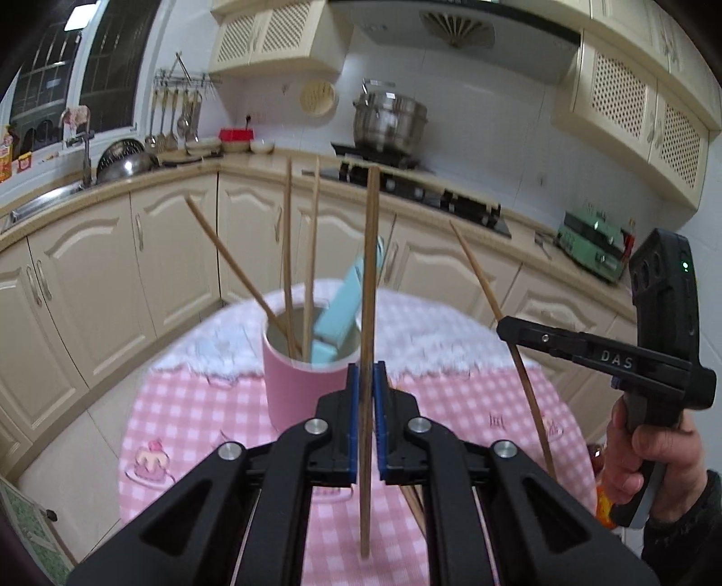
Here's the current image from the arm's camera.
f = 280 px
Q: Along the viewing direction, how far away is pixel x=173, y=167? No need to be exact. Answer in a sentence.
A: It's roughly 81 cm from the lens.
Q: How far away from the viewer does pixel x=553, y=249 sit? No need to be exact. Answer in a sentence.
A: The depth is 83 cm.
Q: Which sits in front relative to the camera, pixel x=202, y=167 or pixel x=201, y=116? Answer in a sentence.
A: I'd say pixel x=202, y=167.
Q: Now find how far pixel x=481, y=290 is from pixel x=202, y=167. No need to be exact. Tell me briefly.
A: About 114 cm apart.
